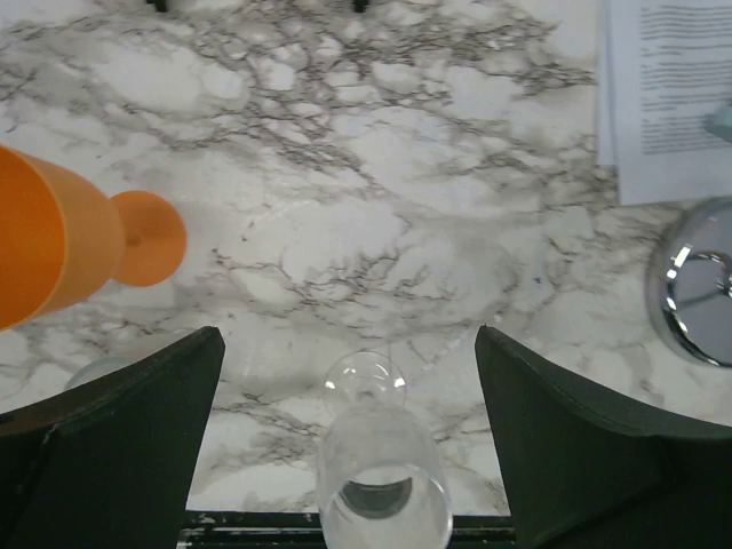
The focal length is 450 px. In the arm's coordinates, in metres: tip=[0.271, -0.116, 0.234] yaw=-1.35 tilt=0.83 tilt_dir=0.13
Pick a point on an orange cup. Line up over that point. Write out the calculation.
Orange cup: pixel (70, 237)
Spot straight below the gripper: (335, 291)
Gap right in the picture ≈ -0.118 m
Gap up in the picture ≈ 0.036 m
Picture right, in the arm's axes = (cos(yaw), sin(yaw)) = (cos(-1.35), sin(-1.35)) = (0.219, -0.976)
Picture up, in the arm's axes = (-sin(yaw), cos(yaw)) = (0.976, 0.219)
Move = gap right * picture right + gap up * picture up = -0.118 * (0.219, -0.976) + 0.036 * (0.976, 0.219) = (0.009, 0.123) m
Target = tip + move = (0.271, -0.116) + (0.009, 0.123) = (0.280, 0.007) m
Length of the move = sqrt(0.009^2 + 0.123^2) = 0.123 m
Lined up to begin with (within 0.02 m)? 0.123 >= 0.02, so no
